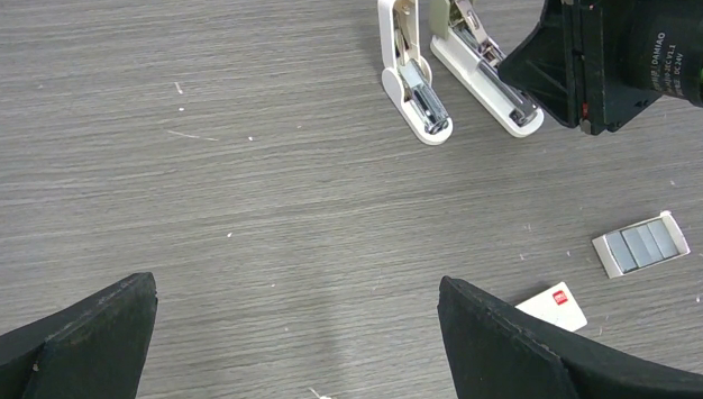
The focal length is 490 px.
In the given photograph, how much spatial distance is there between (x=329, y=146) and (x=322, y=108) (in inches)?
1.22

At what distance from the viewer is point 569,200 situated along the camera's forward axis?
1.207 ft

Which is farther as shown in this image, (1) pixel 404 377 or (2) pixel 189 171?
(2) pixel 189 171

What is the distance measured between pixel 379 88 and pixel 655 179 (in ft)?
0.711

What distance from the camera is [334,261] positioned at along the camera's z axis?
1.081 ft

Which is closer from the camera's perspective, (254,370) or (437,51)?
(254,370)

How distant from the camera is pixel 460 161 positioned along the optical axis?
0.365 meters

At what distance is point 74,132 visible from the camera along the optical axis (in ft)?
1.086

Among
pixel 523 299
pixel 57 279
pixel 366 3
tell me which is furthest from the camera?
pixel 366 3

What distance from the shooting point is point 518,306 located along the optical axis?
0.324 m

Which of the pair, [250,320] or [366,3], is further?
[366,3]

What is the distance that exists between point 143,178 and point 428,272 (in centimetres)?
20.8

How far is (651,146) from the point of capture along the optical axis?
0.391m

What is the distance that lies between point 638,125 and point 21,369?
432 mm

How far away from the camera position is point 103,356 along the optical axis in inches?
4.06

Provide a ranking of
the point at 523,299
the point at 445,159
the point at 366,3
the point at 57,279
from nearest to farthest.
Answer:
1. the point at 57,279
2. the point at 523,299
3. the point at 445,159
4. the point at 366,3

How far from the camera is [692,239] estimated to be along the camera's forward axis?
0.372 meters

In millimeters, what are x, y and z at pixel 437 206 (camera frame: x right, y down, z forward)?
(60, 5, 352)

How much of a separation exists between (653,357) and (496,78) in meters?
0.221

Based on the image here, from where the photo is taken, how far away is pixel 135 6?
368 millimetres

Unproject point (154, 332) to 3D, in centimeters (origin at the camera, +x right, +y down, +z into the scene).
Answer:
(-12.7, 8.5, 29.8)

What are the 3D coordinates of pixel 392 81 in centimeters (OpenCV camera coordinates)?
(2.8, -8.4, 35.8)

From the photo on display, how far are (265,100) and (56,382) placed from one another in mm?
297
